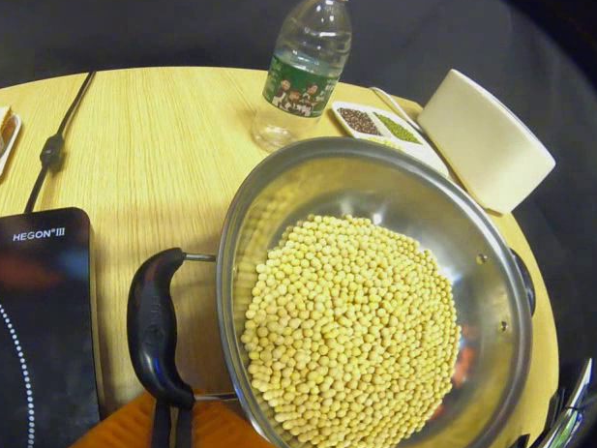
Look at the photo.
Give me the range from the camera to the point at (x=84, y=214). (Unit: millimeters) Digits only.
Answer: 136
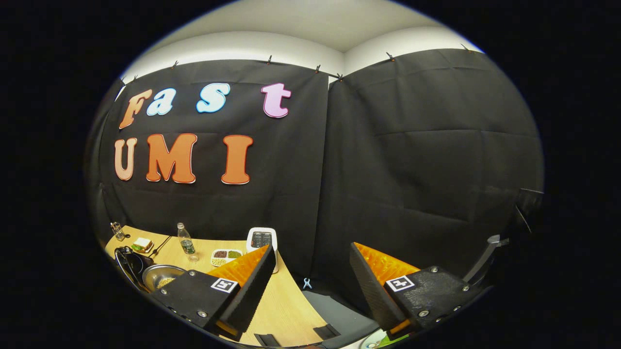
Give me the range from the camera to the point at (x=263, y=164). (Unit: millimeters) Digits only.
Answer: 840
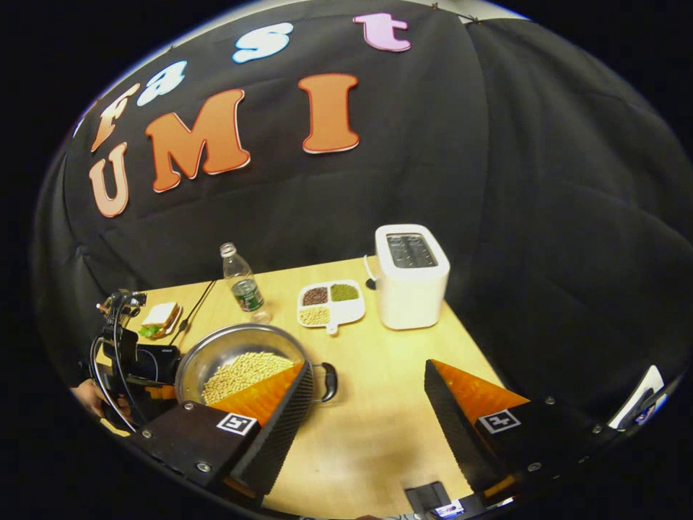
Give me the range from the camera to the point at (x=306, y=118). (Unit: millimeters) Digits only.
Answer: 557
